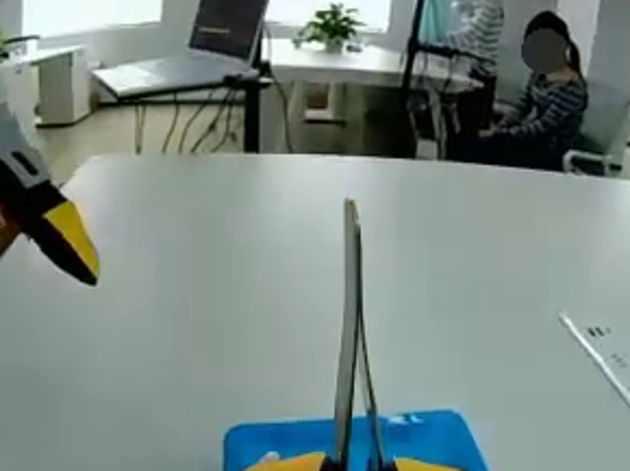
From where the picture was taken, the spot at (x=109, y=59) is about 4.09 meters away.
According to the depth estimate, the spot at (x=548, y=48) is 1.77 meters from the camera.
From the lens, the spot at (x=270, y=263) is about 0.45 meters away.
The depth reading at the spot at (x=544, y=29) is 1.74 meters.
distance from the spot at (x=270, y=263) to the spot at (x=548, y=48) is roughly 1.93 meters
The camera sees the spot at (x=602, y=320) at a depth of 0.38 meters.
